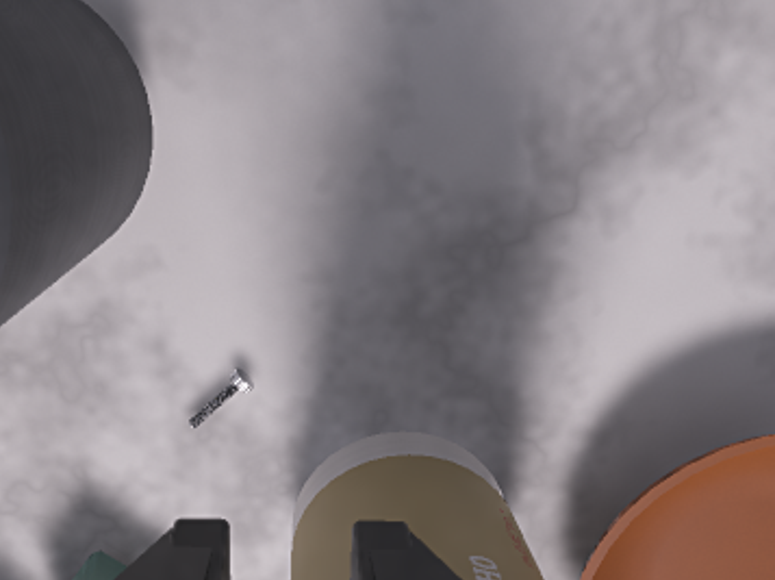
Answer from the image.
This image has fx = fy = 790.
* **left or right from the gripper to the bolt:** left
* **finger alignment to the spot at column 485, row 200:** right: 5.0cm / up: 4.3cm
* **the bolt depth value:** 21.9cm
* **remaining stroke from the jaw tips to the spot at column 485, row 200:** 9.7cm
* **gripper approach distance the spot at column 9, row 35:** 1.3cm
